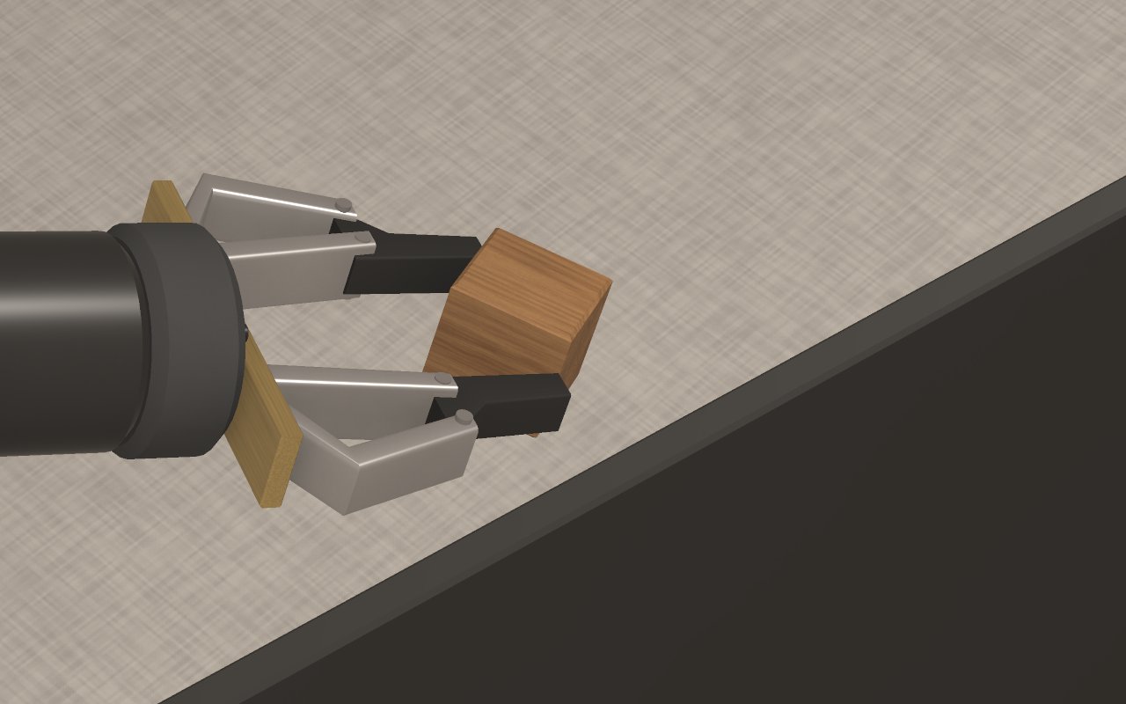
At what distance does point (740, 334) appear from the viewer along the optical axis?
4.394 feet

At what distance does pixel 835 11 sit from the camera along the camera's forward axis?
145.2 cm

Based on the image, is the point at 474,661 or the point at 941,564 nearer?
the point at 474,661

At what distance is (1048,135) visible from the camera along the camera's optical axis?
1410 millimetres

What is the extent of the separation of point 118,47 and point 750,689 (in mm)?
748

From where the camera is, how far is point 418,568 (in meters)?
0.644

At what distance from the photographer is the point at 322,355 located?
1.329 metres

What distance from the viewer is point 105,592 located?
125.6 centimetres

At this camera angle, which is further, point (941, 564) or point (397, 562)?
point (397, 562)

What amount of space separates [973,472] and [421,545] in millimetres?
554

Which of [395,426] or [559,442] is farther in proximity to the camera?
[559,442]

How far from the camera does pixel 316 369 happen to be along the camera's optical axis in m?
0.925

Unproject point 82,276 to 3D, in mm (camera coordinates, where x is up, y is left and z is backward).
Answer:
(18, 118, -897)

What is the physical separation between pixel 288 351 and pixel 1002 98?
0.303 meters

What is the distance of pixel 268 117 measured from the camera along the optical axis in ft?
4.617

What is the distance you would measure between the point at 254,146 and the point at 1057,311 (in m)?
0.720

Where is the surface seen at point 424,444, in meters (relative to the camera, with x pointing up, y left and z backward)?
(-0.023, 0.035, -0.915)

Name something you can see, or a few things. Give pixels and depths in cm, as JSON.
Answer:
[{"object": "cube", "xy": [518, 313], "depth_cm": 95.6}]
